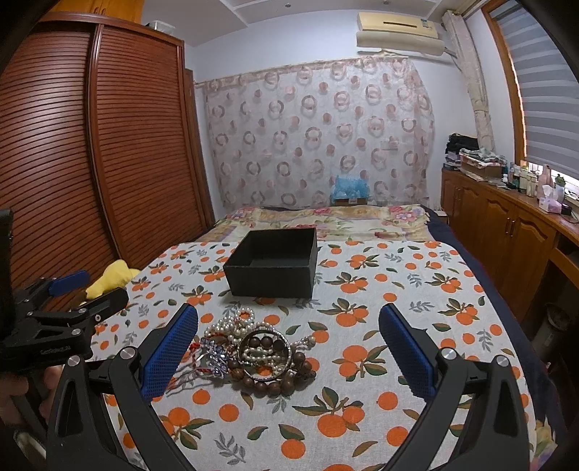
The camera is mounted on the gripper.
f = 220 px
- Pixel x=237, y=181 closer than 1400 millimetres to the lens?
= Nope.
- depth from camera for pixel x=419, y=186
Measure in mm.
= 1871
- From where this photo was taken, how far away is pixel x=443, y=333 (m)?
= 0.212
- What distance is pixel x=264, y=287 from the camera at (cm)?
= 32.2
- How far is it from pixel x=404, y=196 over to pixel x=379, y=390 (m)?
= 2.159
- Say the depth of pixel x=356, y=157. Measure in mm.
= 1974
